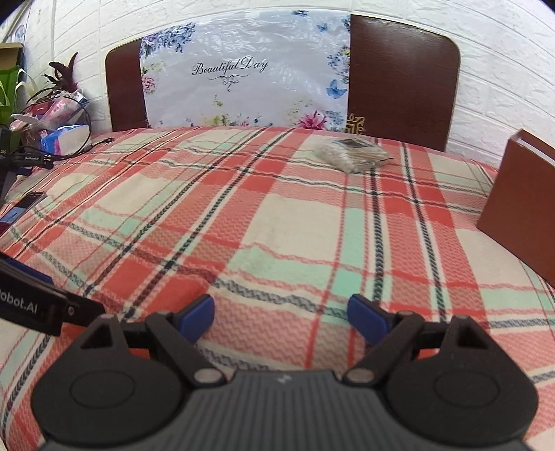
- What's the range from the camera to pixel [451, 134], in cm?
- approximately 40.6 centimetres
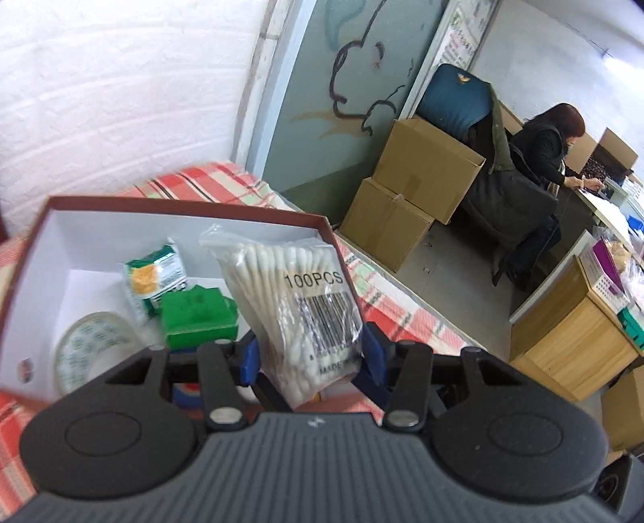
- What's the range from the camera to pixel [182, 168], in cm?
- approximately 52.1 centimetres
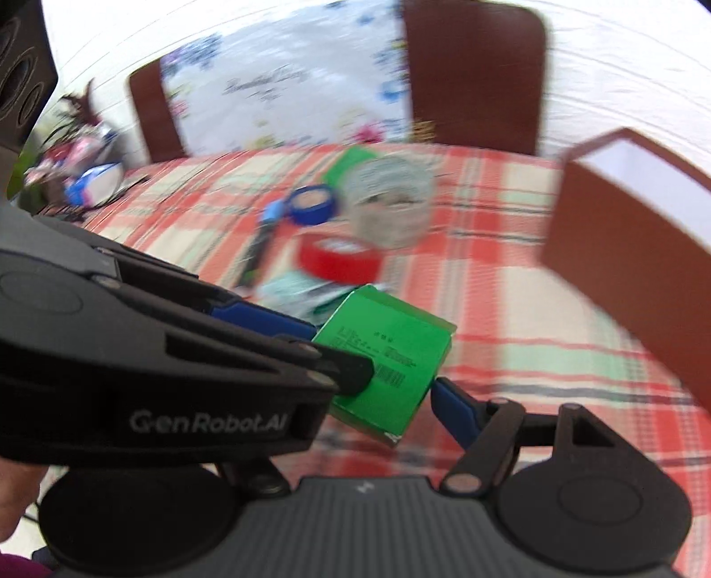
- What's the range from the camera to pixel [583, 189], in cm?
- approximately 17.5 centimetres
